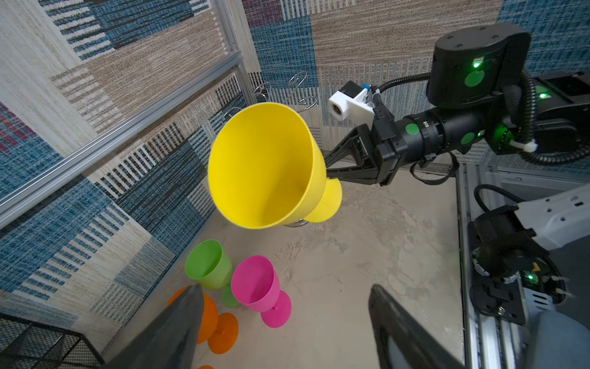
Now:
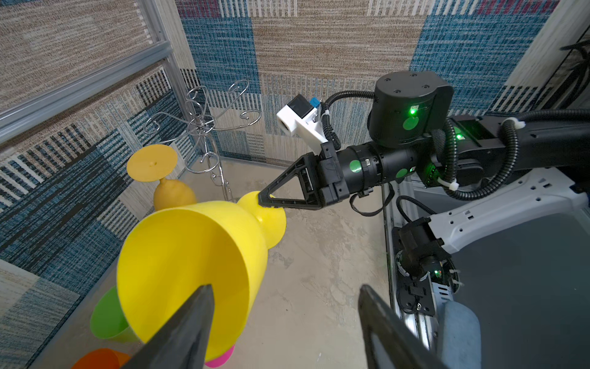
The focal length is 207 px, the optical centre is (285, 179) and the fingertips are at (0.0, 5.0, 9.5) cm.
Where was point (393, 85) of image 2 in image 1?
[456, 40]
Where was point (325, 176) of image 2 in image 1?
[379, 136]
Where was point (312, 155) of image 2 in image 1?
[365, 126]
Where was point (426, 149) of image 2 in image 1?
[496, 110]
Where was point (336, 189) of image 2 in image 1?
[392, 144]
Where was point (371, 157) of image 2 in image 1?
[430, 121]
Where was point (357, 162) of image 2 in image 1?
[415, 125]
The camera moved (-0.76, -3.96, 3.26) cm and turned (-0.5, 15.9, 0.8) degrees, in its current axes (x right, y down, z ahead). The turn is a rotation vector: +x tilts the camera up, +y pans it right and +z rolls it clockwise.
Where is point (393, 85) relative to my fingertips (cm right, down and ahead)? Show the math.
Same point in image 1: (456, 40)
Lens distortion: small, but non-square pixels can throw off triangulation
Depth ≈ 22.1 cm
Right of the camera ≈ 11.6 cm
Down from the camera ≈ -9.5 cm
Offset = (right, down, depth) − fingertips = (11.6, -9.5, 22.1) − (0.0, 5.0, 9.5) = (11.6, -14.5, 12.6) cm
Would closing now pinch that exact spot? no
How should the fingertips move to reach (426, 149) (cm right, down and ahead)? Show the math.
Same point in image 1: (496, 110)
Lens distortion: small, but non-square pixels can throw off triangulation
Depth ≈ 25.1 cm
Right of the camera ≈ 17.1 cm
Down from the camera ≈ -3.4 cm
Offset = (right, down, depth) − fingertips = (17.1, -3.4, 25.1) − (0.0, 5.0, 9.5) = (17.1, -8.4, 15.6) cm
Would closing now pinch that exact spot? no
